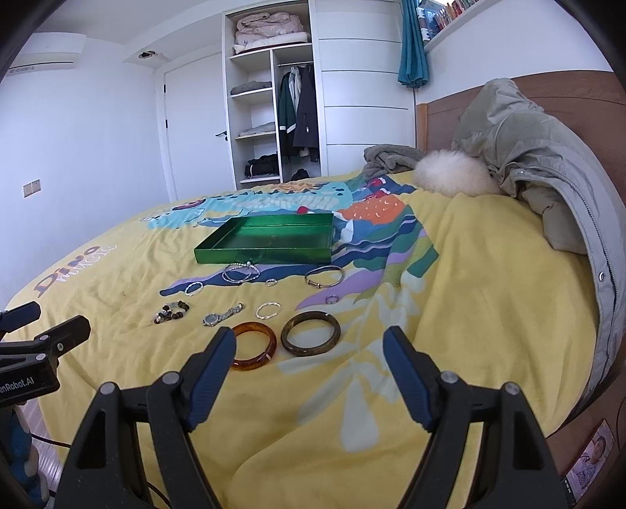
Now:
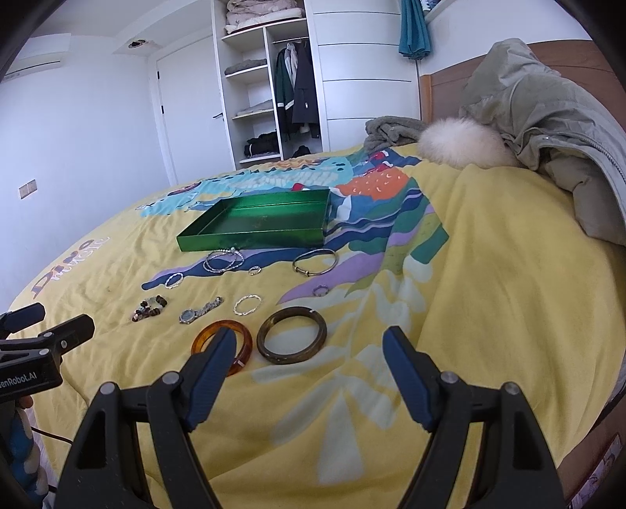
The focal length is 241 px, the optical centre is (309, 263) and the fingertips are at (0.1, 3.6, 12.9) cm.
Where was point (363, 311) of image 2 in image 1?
[368, 315]
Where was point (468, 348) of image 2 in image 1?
[455, 341]
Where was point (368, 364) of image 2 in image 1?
[376, 353]
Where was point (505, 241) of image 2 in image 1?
[485, 258]
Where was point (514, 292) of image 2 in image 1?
[491, 297]
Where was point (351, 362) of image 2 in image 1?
[362, 353]
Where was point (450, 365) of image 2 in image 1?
[441, 356]
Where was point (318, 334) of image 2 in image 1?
[333, 333]
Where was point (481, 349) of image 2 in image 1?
[465, 341]
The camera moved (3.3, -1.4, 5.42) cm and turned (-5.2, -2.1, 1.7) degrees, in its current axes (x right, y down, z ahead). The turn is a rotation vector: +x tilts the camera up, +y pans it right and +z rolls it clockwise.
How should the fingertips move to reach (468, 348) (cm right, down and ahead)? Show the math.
In image 1: (455, 341)
Lens distortion: too large to triangulate
Depth ≈ 15.2 cm
Right of the camera ≈ 12.6 cm
Down from the camera ≈ 6.7 cm
Offset = (right, down, depth) − fingertips = (12.6, 6.7, 15.2) − (0.1, 3.6, 12.9) = (12.5, 3.1, 2.3) cm
Between the fingers? no
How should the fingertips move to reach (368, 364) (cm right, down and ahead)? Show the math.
In image 1: (376, 353)
Lens distortion: small
With the camera's turn undone = (376, 353) rotated by (5.2, 2.1, -1.7) degrees = (386, 328)
Shift in y = 328 − 364 = -36 px
Pixels from centre = 328 − 263 = 65 px
Depth = (focal length × move down − pixels from centre × move ahead) ÷ shift = (241 × (-1.4) − 65 × 5.42) ÷ (-36) = (-337.4 − 352.3) ÷ (-36) = -689.7 ÷ (-36) = 19.2 cm
Right of the camera ≈ 5.1 cm
Down from the camera ≈ 8.8 cm
Offset = (right, down, depth) − fingertips = (5.1, 8.8, 19.2) − (0.1, 3.6, 12.9) = (5.0, 5.2, 6.3) cm
Between the fingers? no
